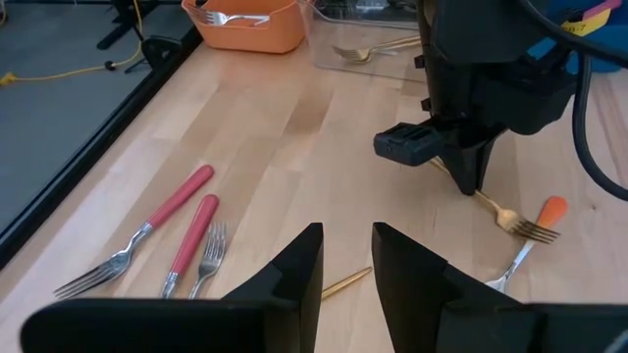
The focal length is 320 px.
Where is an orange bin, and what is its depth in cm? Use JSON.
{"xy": [271, 37], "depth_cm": 51.1}
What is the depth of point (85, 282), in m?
0.32
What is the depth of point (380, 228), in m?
0.10
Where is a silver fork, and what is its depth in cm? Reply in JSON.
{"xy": [214, 246], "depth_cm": 33.1}
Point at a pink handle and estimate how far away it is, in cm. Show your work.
Pixel: (201, 176)
Endpoints: (150, 224), (211, 166)
Size in pixels = √((211 − 150)² + (224 − 166)²) = 84 px
Actual size ≈ 9.4 cm
Depth = focal length × actual size / size in pixels = 320 × 9.4 / 84 = 35.8 cm
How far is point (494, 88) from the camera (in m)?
0.24
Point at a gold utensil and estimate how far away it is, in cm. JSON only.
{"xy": [358, 55], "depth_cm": 48.1}
